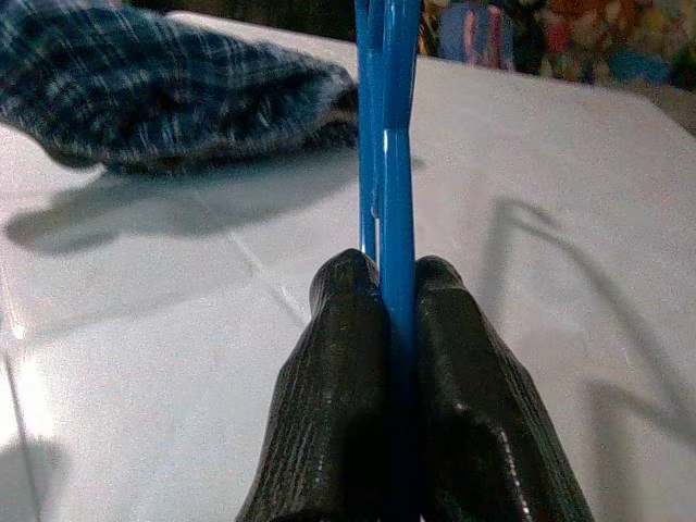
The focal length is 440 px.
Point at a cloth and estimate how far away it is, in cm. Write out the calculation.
Pixel: (114, 86)
Edge pixels: (168, 171), (182, 24)
Span in pixels = sqrt((182 - 168)**2 + (171 - 24)**2) = 148 px
Physical span ~ 8.2 cm
Distance from the camera = focal length * physical span / span in pixels = 440 * 8.2 / 148 = 24.4 cm
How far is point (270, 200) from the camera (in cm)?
24.4
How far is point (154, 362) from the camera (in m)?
0.153
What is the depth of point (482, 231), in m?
0.245
